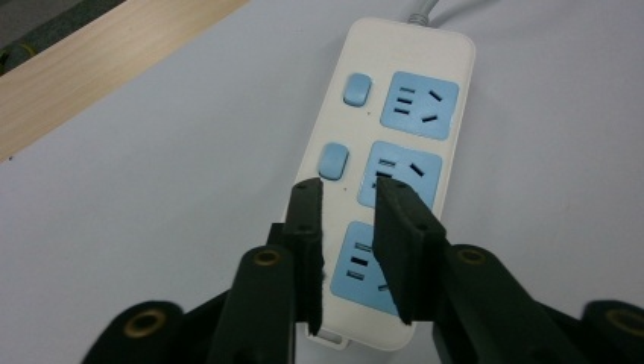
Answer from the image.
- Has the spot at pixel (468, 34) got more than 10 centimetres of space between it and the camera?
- yes
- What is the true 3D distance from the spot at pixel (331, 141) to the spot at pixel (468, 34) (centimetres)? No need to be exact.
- about 13 centimetres
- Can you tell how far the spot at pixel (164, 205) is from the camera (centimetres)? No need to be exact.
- about 20 centimetres
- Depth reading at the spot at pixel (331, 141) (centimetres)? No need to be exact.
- about 17 centimetres
